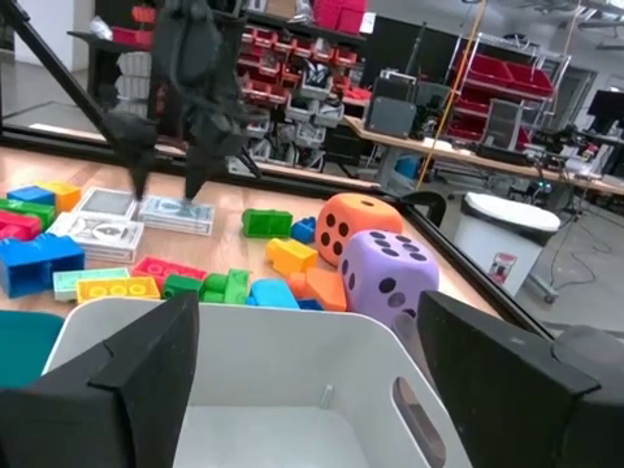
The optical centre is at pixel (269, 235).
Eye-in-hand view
**Question:** What would the camera-frame (x right, y down, z forward) coordinates of the orange die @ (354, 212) be, in mm, if you shifted the origin to the gripper's fingertips?
**Answer:** [87, -46, 384]

